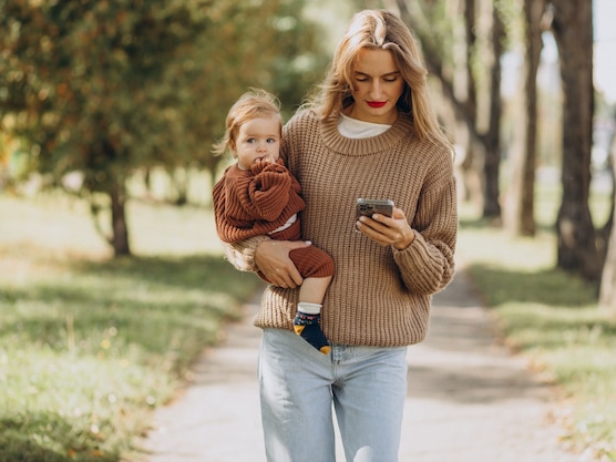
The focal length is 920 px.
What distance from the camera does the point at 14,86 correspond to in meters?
12.5

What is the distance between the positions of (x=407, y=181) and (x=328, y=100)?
0.42 metres

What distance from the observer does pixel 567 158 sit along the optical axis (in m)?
13.5

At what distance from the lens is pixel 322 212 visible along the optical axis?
10.7ft

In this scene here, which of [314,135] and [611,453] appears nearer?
[314,135]

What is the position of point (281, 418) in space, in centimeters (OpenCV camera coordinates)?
(-9, 65, 319)

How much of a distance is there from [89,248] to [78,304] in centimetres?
630

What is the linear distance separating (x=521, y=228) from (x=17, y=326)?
1343 cm

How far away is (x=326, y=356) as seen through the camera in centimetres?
317

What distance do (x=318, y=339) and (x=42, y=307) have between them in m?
6.34

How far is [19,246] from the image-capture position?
1466cm

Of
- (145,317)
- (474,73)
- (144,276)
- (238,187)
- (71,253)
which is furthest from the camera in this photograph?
(474,73)

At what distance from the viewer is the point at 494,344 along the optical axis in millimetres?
9250

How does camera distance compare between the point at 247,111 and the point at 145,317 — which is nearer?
the point at 247,111

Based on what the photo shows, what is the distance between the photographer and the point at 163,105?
1305 cm

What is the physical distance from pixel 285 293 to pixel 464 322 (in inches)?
295

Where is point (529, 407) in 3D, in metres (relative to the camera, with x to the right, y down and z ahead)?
(1.60, 1.28, 6.67)

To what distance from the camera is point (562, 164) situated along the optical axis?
45.0 feet

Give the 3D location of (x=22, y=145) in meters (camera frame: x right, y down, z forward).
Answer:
(-4.13, -1.23, 13.32)

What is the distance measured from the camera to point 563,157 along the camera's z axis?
1355 cm

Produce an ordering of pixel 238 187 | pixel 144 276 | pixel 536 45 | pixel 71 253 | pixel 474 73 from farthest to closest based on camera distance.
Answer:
1. pixel 474 73
2. pixel 536 45
3. pixel 71 253
4. pixel 144 276
5. pixel 238 187

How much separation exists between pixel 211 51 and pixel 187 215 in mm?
11603

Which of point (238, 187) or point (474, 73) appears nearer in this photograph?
point (238, 187)
